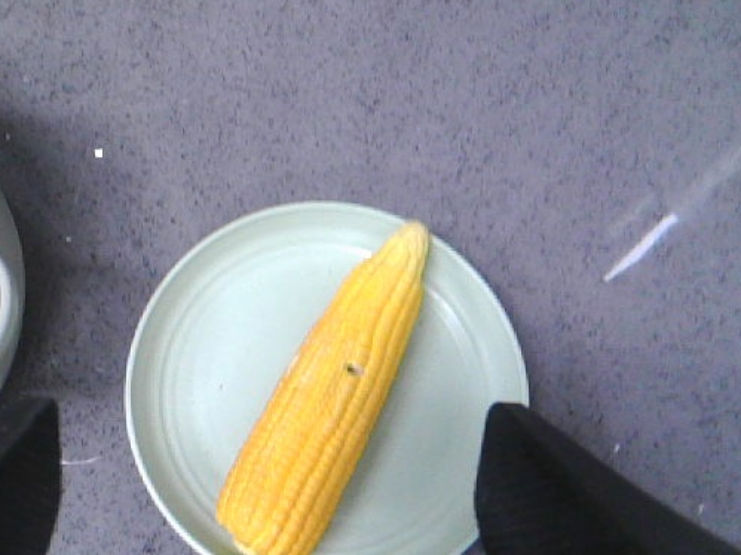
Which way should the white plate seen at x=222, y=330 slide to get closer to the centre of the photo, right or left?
right

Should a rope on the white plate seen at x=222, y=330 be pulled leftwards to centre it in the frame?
no

